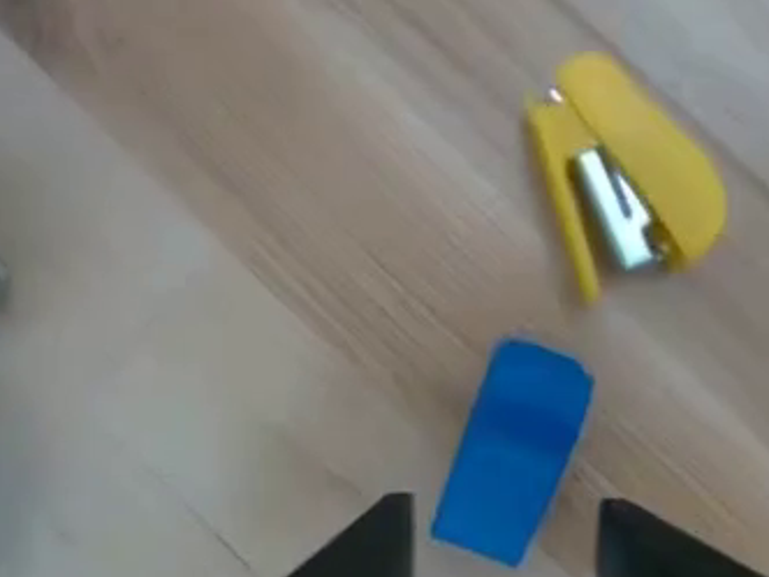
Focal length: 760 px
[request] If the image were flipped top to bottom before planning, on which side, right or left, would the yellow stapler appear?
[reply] right
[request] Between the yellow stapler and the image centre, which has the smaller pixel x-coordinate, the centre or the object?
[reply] the centre
